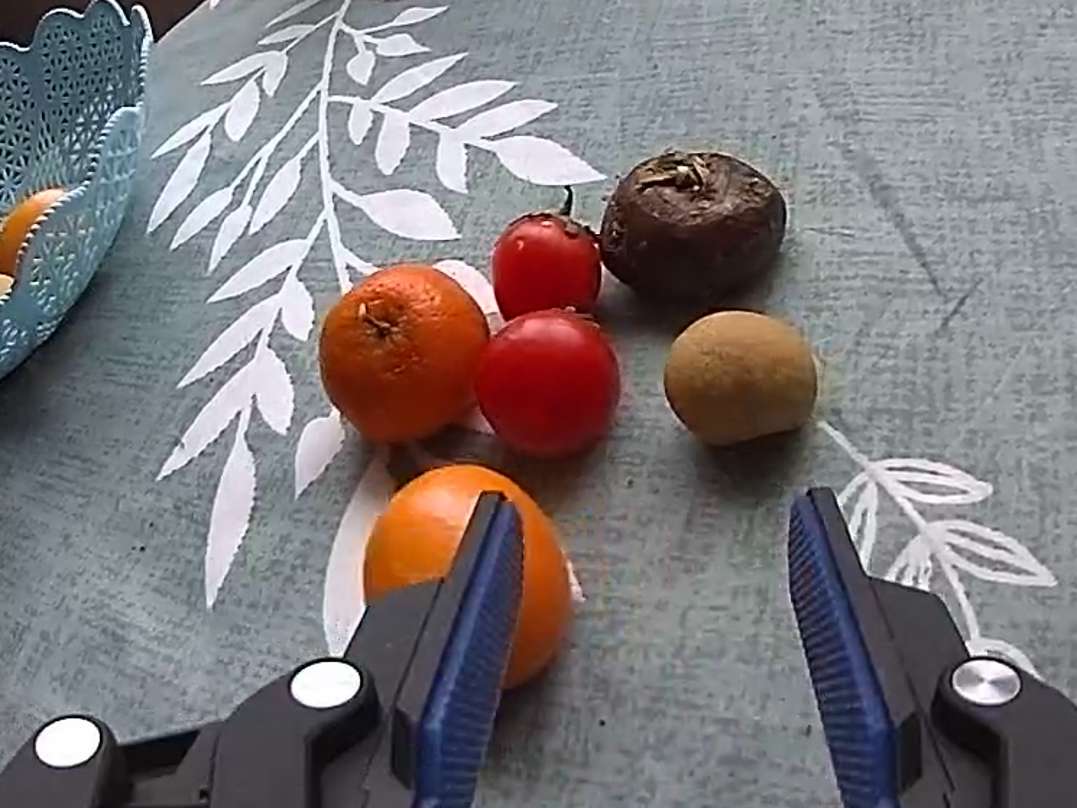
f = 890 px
The brown-green round fruit at pixel <739, 373> — depth?
Options: 31 cm | 9 cm | 16 cm
16 cm
Do you know how wide the brown-green round fruit at pixel <739, 373> is (cm)? A rough figure will do.
3 cm
How far is the basket from where the picture was taken?
Options: 33 cm | 20 cm
33 cm
